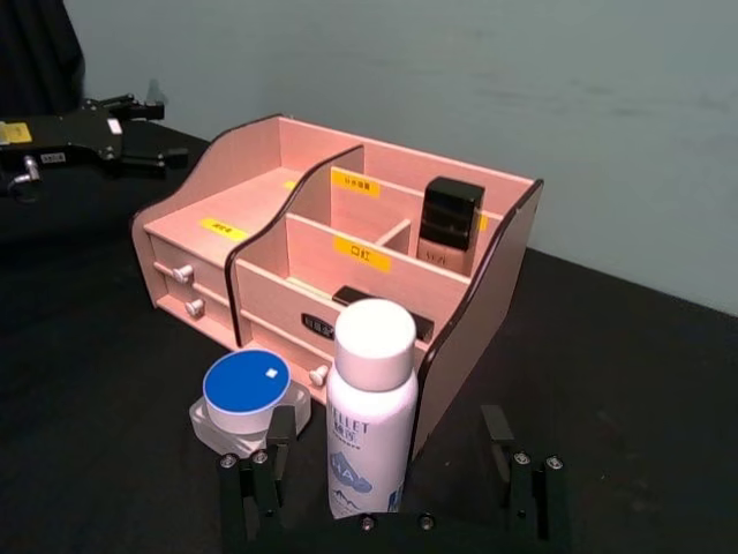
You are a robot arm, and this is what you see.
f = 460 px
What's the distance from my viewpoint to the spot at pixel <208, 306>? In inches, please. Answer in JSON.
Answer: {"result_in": 15.3}
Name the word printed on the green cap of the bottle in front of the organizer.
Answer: The bottle's cap is white, not green, and shows no word.
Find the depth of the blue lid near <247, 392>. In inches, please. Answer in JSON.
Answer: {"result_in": 10.8}
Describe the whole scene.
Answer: A pink desktop organizer with dark edges, small drawers and yellow labels stands on a black surface against a plain grayish wall. A white bottle and a round container with a blue top sit in front of it, and a few dark items rest in its compartments. Black gripper jaws show at the bottom, and another piece of black robotic equipment is at the left.
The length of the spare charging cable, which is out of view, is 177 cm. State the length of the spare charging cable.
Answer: 177 cm
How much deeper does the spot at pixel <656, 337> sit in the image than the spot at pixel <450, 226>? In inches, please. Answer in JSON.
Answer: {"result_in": 3.7}
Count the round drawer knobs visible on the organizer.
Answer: Three
